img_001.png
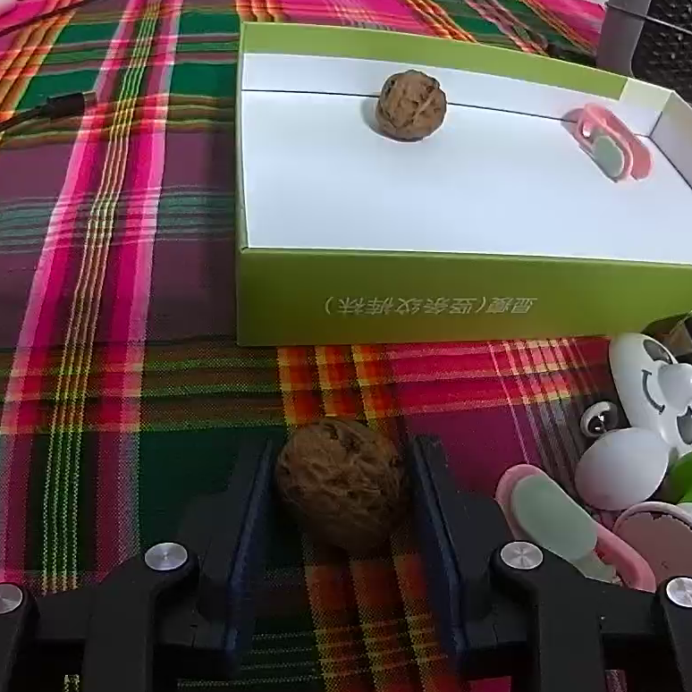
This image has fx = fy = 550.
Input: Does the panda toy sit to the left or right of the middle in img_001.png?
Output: right
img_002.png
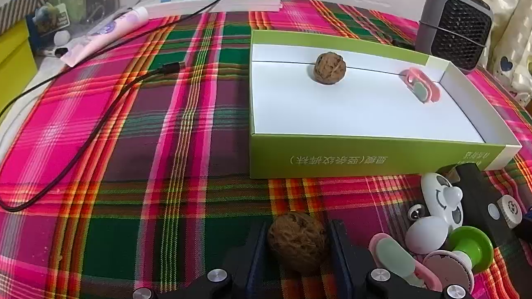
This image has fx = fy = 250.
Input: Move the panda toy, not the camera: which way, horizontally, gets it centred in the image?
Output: left
